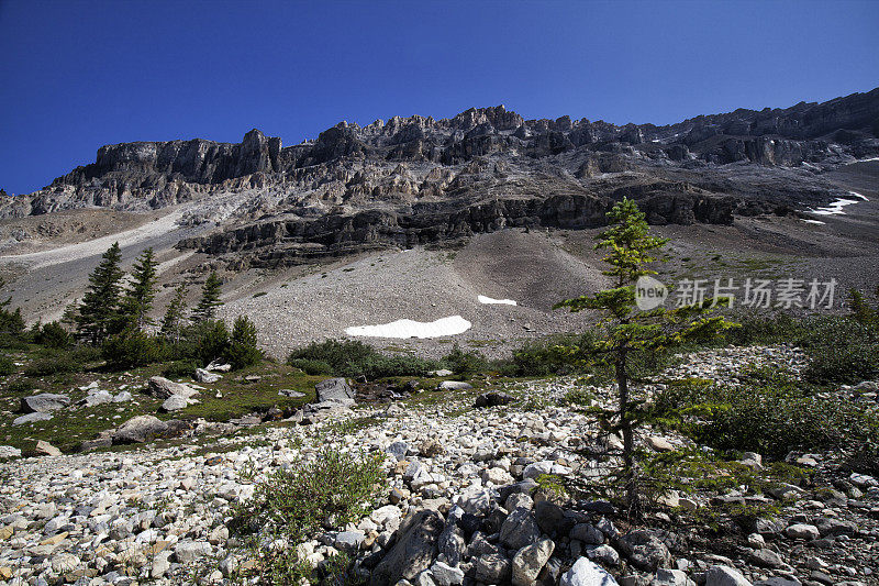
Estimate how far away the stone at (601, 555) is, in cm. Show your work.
Edges: (585, 548), (620, 562)
Actual span ~ 33.8 cm
Span in the image = sqrt((620 - 585)**2 + (562 - 548)**2) = 38 px
Focal length ~ 350 px
Depth = focal length * actual span / span in the image = 350 * 33.8 / 38 = 311.3 cm
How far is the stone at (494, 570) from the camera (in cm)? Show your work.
Edges: (474, 567), (509, 567)
Actual span ~ 32.8 cm
Span in the image = 509 - 474 = 35 px
Depth = focal length * actual span / span in the image = 350 * 32.8 / 35 = 328.0 cm
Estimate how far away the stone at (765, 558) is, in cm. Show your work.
Edges: (750, 555), (783, 562)
Actual span ~ 30.6 cm
Span in the image = sqrt((783 - 750)**2 + (562 - 555)**2) = 34 px
Depth = focal length * actual span / span in the image = 350 * 30.6 / 34 = 315.0 cm
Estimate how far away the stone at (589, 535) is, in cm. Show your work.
Edges: (571, 528), (604, 540)
Actual span ~ 35.2 cm
Span in the image = sqrt((604 - 571)**2 + (540 - 528)**2) = 35 px
Depth = focal length * actual span / span in the image = 350 * 35.2 / 35 = 352.0 cm
